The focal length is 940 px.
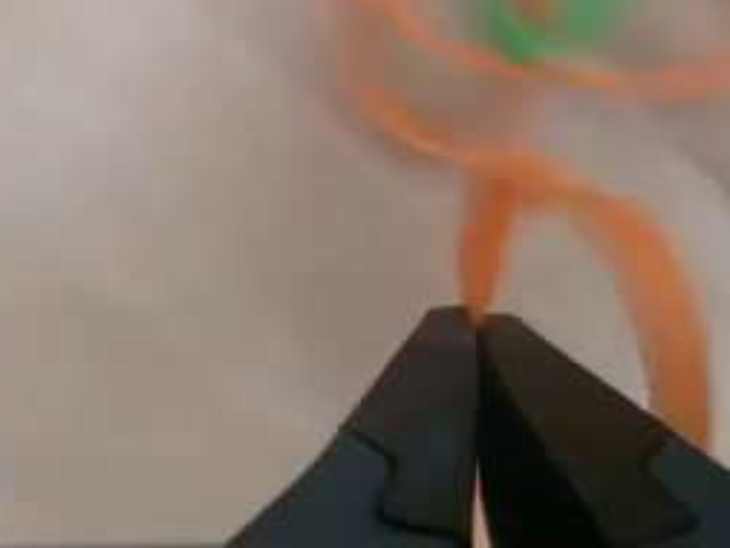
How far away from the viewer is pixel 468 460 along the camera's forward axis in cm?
7.3

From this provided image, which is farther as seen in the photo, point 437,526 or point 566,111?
point 566,111

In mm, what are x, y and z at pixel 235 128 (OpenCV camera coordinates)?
(-20, -23, 146)

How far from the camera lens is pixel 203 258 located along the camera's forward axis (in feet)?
0.49

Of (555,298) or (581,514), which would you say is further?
(555,298)

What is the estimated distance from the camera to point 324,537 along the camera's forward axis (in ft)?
0.20

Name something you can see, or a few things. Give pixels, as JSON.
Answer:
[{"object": "orange band", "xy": [653, 284]}]

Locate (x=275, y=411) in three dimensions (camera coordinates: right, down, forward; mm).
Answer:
(-14, 22, 154)

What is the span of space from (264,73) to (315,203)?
0.072ft

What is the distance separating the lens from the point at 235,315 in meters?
0.15

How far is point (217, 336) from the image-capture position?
15.2 centimetres

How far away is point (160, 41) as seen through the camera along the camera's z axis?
143 mm

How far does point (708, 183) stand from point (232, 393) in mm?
84

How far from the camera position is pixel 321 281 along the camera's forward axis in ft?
0.49

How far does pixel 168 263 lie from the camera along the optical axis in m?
0.15

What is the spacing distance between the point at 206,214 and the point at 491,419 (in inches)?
2.81

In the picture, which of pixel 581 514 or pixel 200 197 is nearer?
pixel 581 514

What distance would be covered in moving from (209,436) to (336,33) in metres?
0.07
